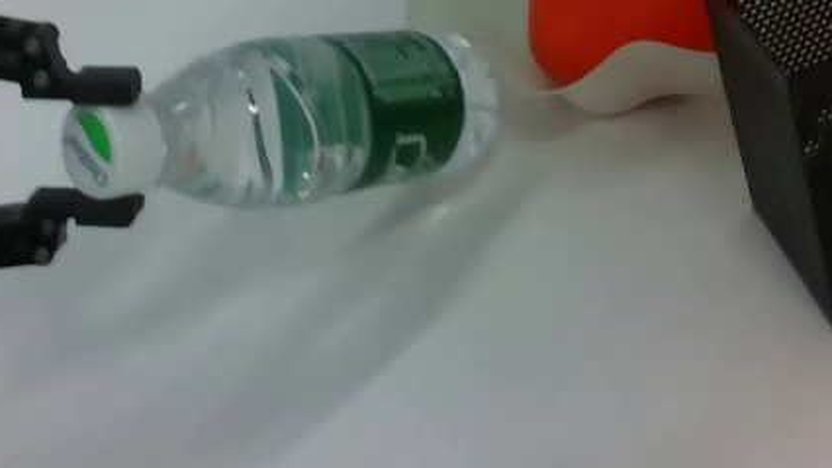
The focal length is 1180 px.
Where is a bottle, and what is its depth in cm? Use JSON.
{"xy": [316, 118], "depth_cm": 42.3}
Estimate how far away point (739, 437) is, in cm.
37.3
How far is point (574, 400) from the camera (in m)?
0.41
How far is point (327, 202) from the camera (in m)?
0.54
